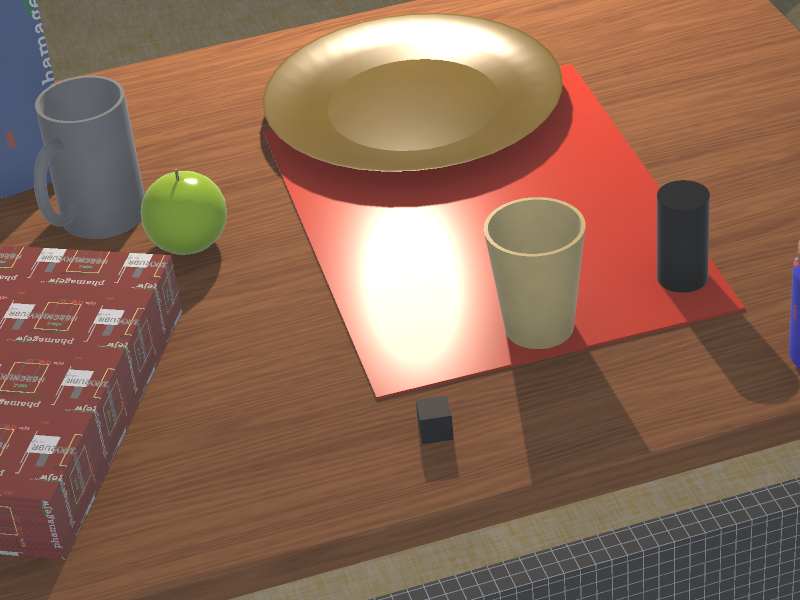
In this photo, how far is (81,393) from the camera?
4.427ft

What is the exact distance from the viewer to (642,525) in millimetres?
1012

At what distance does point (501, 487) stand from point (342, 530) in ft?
0.371

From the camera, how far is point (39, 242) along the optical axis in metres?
1.599

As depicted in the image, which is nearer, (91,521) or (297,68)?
(91,521)

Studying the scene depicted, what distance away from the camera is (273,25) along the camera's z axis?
308.8cm

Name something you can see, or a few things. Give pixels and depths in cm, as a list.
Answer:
- cylinder (683,236): 143.9 cm
- plate (412,92): 172.7 cm

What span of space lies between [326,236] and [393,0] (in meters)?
1.613

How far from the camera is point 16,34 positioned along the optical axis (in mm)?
1580

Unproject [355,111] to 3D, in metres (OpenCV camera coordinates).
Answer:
(-0.039, -0.166, 1.709)

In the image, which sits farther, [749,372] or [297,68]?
[297,68]

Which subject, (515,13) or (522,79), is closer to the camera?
(522,79)

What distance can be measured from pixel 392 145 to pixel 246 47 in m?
0.242

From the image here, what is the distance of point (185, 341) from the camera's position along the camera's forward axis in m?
1.478

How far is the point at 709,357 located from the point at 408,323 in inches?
8.97

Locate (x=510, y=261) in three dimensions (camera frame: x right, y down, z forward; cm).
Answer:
(7.9, -2.7, 137.7)

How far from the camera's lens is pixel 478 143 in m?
1.638

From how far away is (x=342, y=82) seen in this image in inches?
68.87
